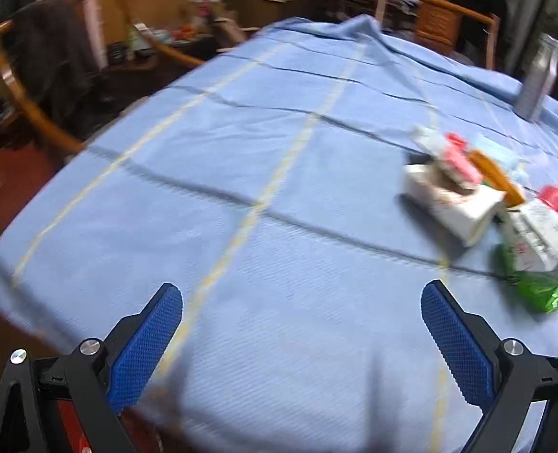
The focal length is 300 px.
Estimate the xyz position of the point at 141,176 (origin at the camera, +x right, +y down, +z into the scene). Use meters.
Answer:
(-0.129, -0.044, 0.251)

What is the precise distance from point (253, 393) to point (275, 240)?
4.36 inches

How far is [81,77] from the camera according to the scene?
62.1 centimetres

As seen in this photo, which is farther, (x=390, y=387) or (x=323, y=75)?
(x=323, y=75)

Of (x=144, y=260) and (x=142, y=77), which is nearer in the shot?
(x=144, y=260)

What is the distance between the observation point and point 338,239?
219mm

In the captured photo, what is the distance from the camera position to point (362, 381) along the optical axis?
146mm

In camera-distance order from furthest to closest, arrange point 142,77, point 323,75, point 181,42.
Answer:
point 181,42 > point 142,77 > point 323,75

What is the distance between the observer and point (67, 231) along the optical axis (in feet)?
0.655

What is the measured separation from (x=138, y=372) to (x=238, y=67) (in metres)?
0.476

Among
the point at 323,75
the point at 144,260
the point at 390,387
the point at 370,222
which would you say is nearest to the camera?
the point at 390,387

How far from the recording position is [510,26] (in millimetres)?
1373

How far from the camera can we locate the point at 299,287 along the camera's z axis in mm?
190

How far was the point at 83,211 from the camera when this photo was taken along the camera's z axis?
0.706 feet

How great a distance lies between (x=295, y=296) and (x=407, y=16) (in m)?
4.199

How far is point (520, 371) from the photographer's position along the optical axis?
0.050 m

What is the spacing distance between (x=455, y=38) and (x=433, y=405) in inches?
53.25

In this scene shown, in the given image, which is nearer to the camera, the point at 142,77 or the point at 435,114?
the point at 435,114

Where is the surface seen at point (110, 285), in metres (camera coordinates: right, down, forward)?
(-0.116, 0.042, 0.175)

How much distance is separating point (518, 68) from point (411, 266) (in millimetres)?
2319

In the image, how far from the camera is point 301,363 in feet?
0.504

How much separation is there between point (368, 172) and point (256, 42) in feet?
1.517

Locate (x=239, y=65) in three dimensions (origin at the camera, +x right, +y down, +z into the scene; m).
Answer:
(-0.071, -0.271, 0.444)
